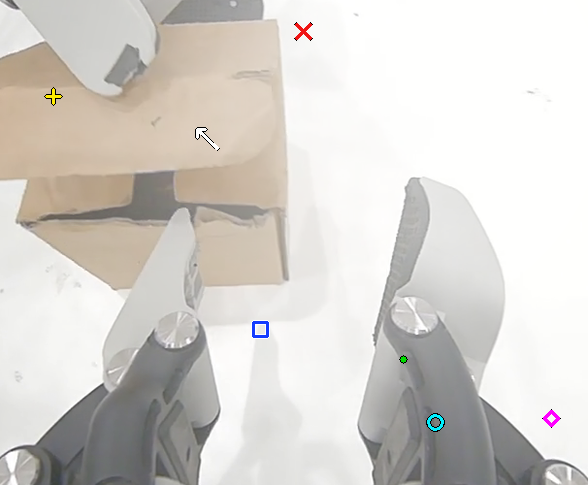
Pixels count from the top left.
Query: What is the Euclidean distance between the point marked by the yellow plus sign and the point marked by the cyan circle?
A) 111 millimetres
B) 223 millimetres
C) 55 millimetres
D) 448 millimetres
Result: A
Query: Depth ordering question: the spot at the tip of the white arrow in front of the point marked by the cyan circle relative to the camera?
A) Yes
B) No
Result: B
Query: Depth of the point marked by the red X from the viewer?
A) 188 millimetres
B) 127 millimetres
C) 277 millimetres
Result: C
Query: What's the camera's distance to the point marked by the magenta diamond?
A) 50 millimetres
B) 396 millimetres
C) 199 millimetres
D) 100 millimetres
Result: C
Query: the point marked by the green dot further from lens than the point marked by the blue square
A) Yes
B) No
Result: B
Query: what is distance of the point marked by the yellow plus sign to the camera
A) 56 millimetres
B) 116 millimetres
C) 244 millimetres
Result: B
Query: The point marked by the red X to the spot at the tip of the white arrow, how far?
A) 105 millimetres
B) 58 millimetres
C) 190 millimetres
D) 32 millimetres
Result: C
